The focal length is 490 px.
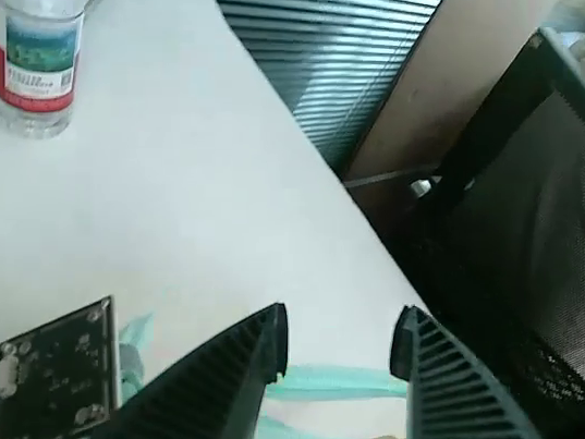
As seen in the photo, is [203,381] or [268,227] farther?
[268,227]

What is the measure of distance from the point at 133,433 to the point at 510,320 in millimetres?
690

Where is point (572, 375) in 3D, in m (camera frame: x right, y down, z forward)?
(0.372, 0.207, 0.633)

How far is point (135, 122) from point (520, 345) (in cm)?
57.4

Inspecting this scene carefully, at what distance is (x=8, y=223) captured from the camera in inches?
15.14

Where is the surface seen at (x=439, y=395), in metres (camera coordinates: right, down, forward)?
(0.028, 0.033, 0.090)

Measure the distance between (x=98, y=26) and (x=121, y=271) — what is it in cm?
30.1

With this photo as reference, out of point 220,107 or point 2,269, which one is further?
point 220,107

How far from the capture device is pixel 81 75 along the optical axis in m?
0.50

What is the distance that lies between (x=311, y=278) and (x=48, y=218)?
0.770ft

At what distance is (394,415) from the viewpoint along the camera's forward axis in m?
0.44

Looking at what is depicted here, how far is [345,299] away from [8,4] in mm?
360

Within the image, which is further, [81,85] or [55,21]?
[81,85]

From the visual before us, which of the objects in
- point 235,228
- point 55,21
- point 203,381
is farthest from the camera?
point 235,228

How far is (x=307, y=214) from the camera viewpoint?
0.53 metres

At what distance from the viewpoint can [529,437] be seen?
0.262 ft

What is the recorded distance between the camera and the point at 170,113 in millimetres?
524

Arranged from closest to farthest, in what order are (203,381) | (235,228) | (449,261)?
(203,381)
(235,228)
(449,261)

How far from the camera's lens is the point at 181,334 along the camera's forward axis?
39.3cm

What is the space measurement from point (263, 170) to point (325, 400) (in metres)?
0.25

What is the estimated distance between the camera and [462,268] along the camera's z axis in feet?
2.37

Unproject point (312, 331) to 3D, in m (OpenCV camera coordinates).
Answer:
(0.018, 0.103, 0.447)

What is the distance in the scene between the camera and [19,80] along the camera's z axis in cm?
38.0
